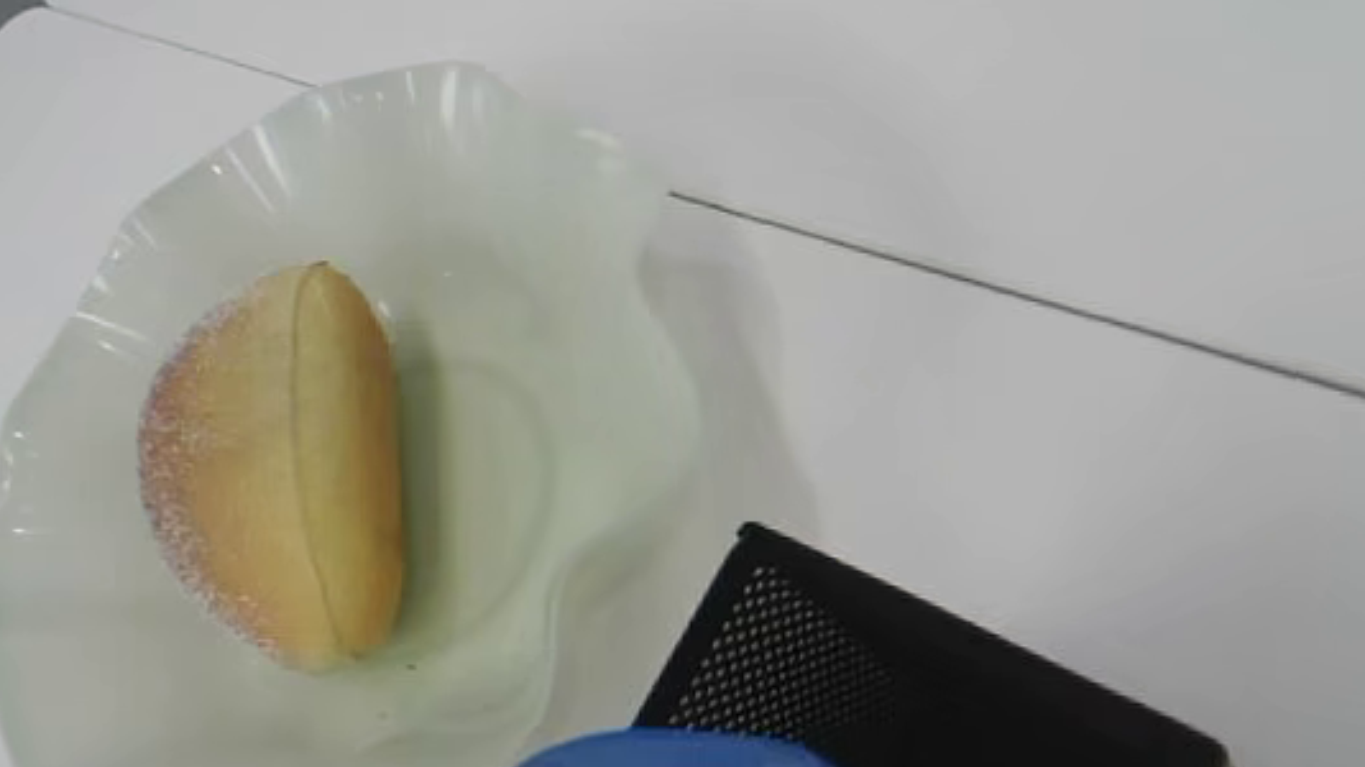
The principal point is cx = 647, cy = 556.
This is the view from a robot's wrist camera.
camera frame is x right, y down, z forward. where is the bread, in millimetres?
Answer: (-90, -23, 315)
